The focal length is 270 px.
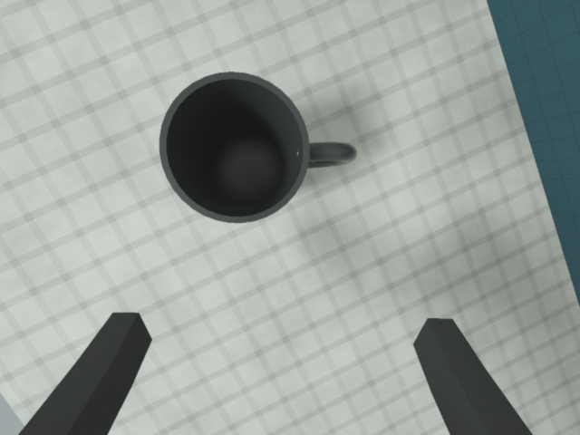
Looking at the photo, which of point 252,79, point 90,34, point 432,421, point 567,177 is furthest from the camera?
point 567,177

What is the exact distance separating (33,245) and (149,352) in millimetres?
124

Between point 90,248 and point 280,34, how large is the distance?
22.6 centimetres

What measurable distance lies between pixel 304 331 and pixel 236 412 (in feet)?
0.314

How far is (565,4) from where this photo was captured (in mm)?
400

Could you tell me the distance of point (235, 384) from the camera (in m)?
0.241

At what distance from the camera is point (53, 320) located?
21.7cm

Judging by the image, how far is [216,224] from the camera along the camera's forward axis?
0.223 m

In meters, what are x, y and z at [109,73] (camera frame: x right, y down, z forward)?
(-0.135, -0.107, 0.202)

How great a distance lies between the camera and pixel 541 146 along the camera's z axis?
1.714ft

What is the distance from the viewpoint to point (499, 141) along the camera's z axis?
9.57 inches

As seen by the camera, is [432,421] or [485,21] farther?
[432,421]

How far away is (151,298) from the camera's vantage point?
8.82 inches

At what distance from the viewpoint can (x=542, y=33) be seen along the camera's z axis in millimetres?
442

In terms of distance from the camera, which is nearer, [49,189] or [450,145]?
[49,189]

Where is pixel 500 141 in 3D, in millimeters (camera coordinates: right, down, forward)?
(189, -68, 243)

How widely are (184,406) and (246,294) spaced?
11.5 cm
